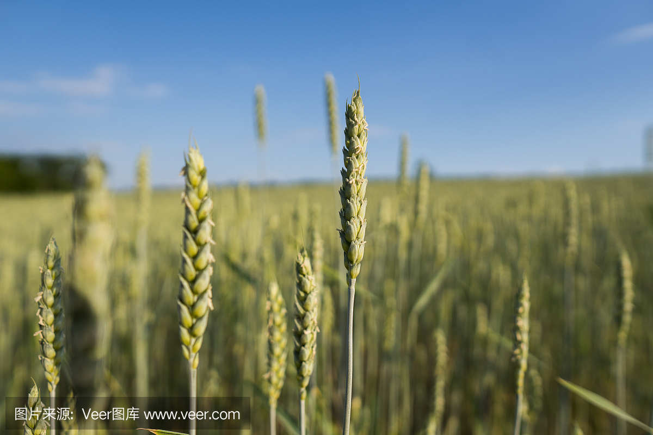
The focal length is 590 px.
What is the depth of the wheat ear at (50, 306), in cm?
30.9
